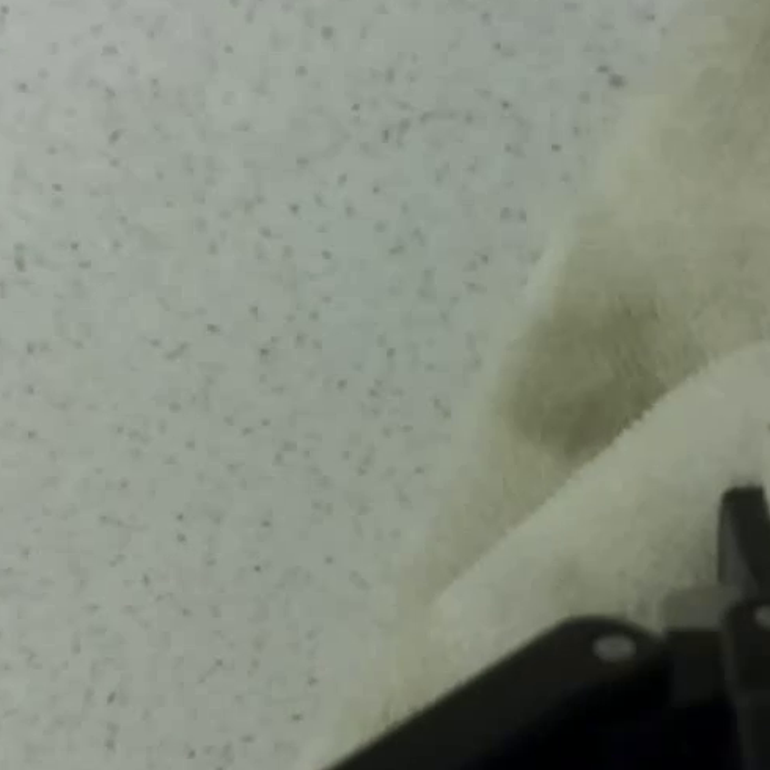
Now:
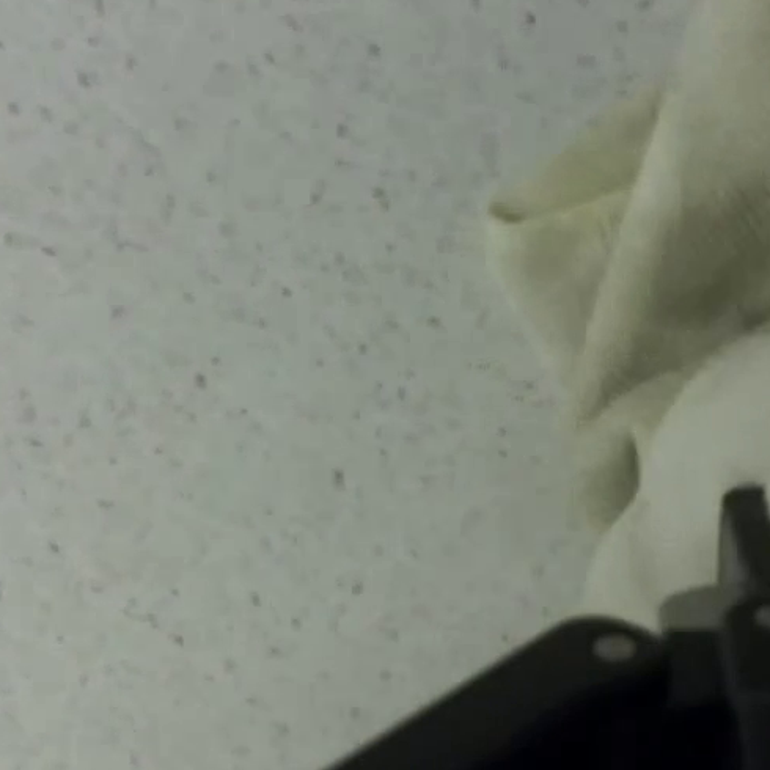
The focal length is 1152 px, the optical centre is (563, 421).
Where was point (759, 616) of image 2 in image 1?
on the gripper
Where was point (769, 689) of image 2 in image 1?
on the gripper
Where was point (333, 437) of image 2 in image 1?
out of view
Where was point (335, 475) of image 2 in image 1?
out of view
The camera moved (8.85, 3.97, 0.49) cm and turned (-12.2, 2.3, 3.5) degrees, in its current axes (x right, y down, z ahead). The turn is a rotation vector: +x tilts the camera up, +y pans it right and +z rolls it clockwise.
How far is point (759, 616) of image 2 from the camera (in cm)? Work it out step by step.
In image 1: it moves with the camera, so can't triangulate
Depth by eye ~ 12.8 cm
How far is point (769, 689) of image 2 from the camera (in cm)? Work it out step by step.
In image 1: it moves with the camera, so can't triangulate
Depth by eye ~ 10.8 cm
